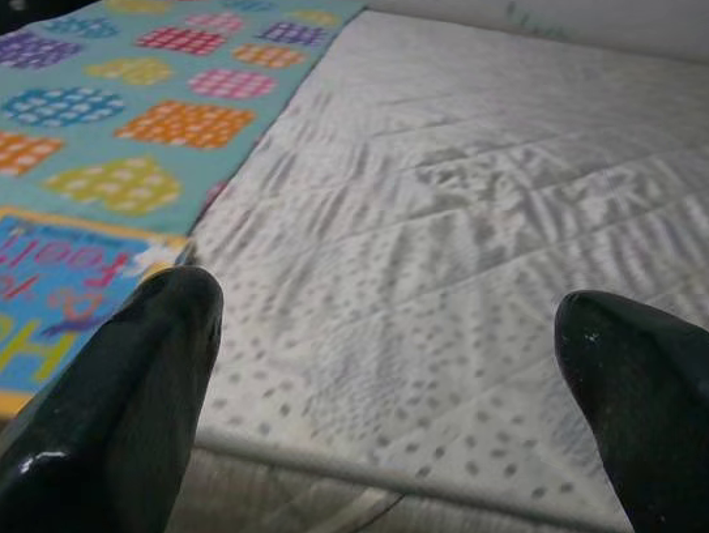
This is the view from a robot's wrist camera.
Is the book at (26, 299) less than 24 cm from the camera?
No
Which one is more distant from the lens: the point at (320, 208) or the point at (101, 376)?
The point at (320, 208)
I'd like the distance from the camera to the point at (368, 47).
101.8 cm
Does the point at (516, 111) lie farther from the camera than the point at (488, 429)?
Yes
Where along the depth axis is the point at (349, 60), counting from the camera?
92.7 cm
